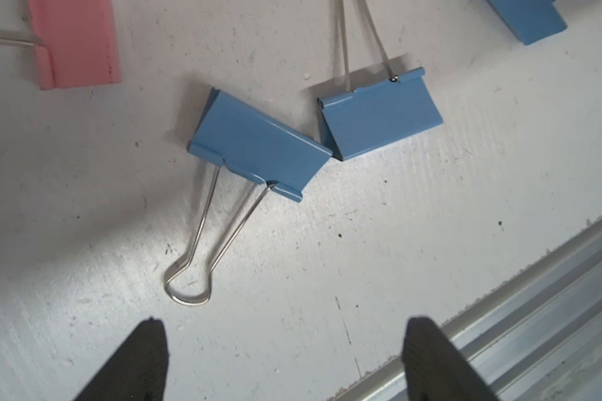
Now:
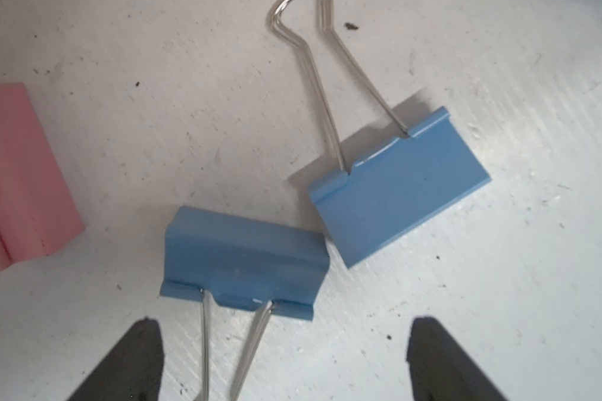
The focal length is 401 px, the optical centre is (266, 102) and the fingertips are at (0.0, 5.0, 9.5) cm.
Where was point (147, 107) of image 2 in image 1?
out of view
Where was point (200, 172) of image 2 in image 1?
[234, 64]
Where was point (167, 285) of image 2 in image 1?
[193, 146]
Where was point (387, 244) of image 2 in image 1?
[358, 160]
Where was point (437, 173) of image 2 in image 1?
[406, 112]
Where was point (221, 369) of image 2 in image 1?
[206, 237]
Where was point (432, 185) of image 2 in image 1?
[403, 119]
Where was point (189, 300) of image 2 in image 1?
[210, 163]
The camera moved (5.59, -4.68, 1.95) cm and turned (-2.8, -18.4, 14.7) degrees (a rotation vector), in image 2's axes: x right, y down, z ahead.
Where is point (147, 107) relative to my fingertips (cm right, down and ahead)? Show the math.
In image 1: out of view, so can't triangulate
Depth ≈ 13.3 cm
Right of the camera = (x - centre x) × depth / focal length = (147 - 266) × 13.3 / 401 = -3.9 cm
Down from the camera = (y - centre y) × depth / focal length = (107 - 102) × 13.3 / 401 = 0.2 cm
Offset = (right, down, depth) - fingertips = (-3.9, 0.2, 13.3) - (0.0, 5.0, 9.5) = (-3.9, -4.8, 3.8) cm
Between the fingers? no
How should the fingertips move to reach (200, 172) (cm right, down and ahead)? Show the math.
In image 1: (234, 64)
Lens distortion: small
Corrected for the turn = (234, 64) rotated by (2.8, 18.4, -14.7) degrees = (352, 36)
Disparity in x = 352 - 200 = 152 px
Pixels from centre = 352 - 266 = 86 px
Depth = (focal length × move right - pixels from centre × move ahead) / disparity = (401 × 5.59 - 86 × 1.95) / 152 = (2241.59 - 167.7) / 152 = 2073.89 / 152 = 13.6 cm
Right of the camera ≈ -2.2 cm
Down from the camera ≈ 2.2 cm
Offset = (right, down, depth) - fingertips = (-2.2, 2.2, 13.6) - (0.0, 5.0, 9.5) = (-2.2, -2.8, 4.1) cm
Between the fingers? no
